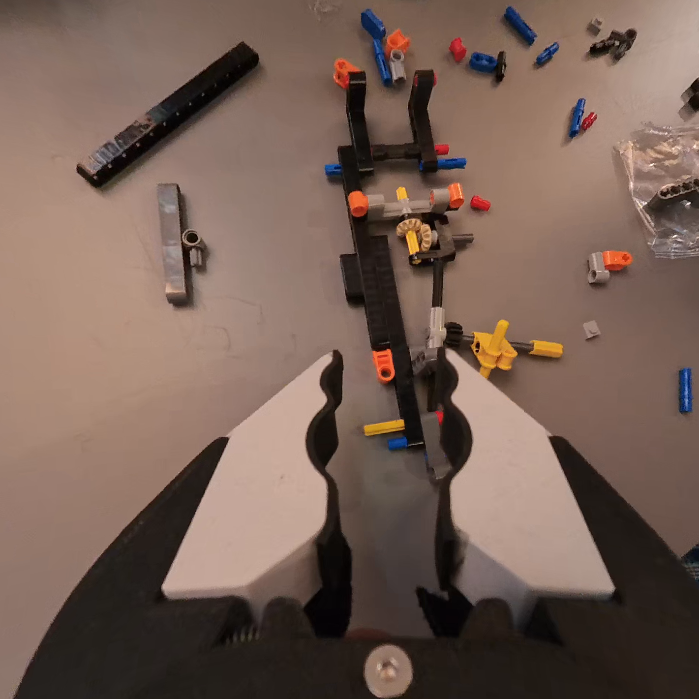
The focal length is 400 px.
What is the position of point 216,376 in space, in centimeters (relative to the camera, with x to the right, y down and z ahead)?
(-5.6, 1.4, 17.9)

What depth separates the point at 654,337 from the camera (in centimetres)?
20.7

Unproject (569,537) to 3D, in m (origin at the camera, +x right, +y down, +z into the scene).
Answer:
(0.039, 0.033, 0.062)

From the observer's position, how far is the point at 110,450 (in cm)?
16.6

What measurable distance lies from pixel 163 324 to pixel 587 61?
294 millimetres

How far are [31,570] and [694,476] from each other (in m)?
0.303

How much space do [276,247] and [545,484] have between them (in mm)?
163

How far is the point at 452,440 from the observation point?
0.099 meters

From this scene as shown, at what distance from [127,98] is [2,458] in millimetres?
168

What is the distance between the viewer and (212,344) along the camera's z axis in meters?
0.183

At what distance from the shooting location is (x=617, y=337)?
0.204 m

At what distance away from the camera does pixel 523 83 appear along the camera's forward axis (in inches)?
9.67

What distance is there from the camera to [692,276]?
8.69 inches

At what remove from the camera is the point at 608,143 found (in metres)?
0.241

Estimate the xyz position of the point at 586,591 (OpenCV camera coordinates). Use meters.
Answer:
(0.037, 0.038, 0.054)

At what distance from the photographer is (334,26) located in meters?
0.240

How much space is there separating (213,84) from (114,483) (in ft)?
0.610
